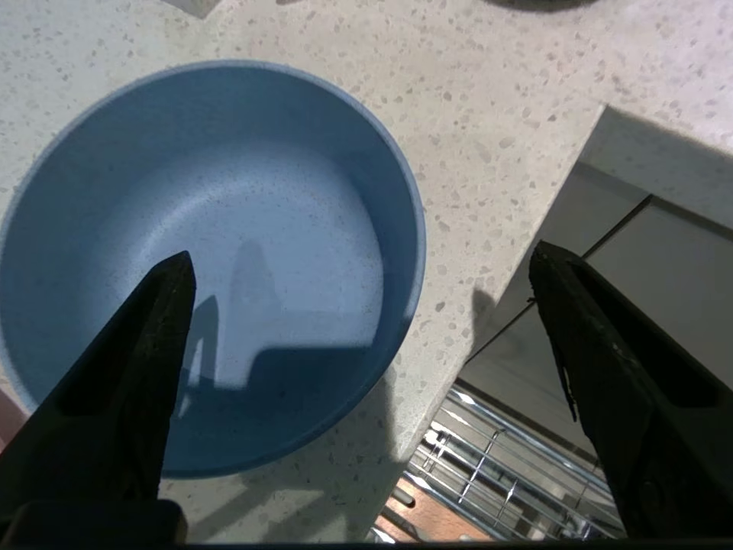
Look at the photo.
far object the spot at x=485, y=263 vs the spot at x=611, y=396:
the spot at x=485, y=263
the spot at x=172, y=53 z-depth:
230 millimetres
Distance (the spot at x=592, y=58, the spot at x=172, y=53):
192 millimetres
